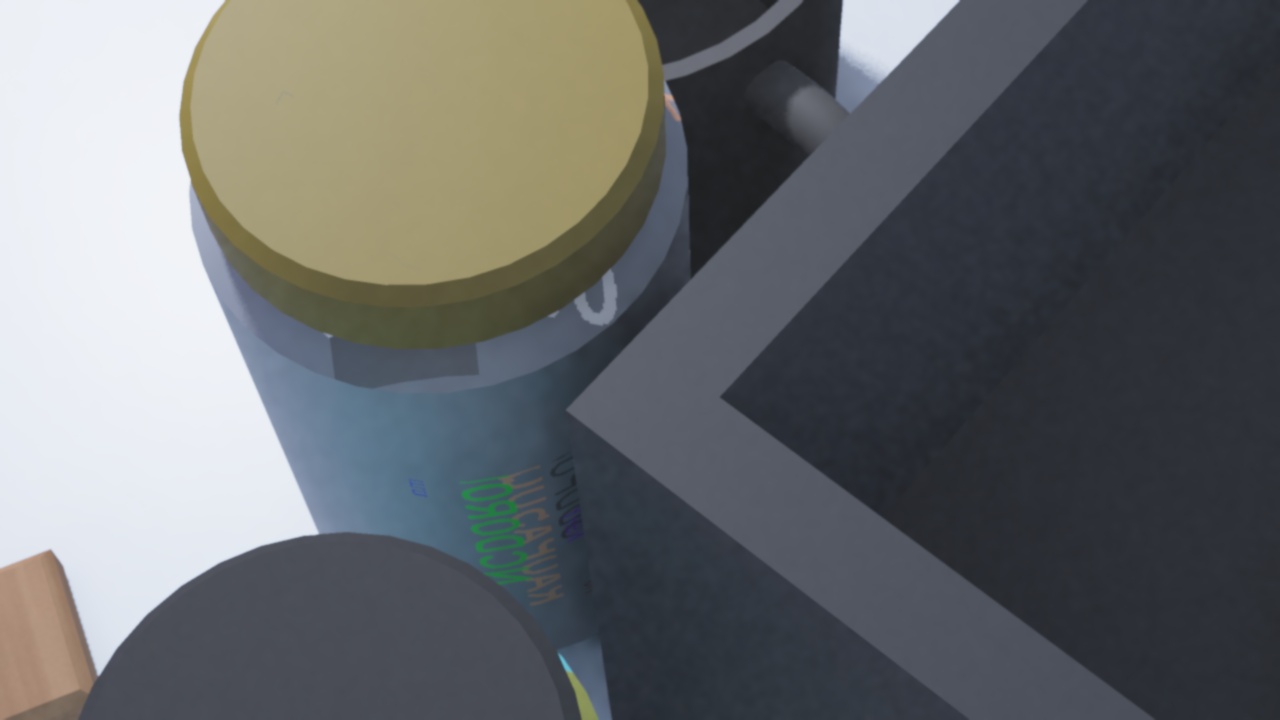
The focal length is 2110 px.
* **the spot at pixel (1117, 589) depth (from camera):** 37cm
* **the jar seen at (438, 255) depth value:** 26cm
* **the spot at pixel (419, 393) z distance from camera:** 27cm
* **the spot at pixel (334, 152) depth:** 27cm
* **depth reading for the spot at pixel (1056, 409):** 38cm
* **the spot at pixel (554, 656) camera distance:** 24cm
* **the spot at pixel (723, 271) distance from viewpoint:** 27cm
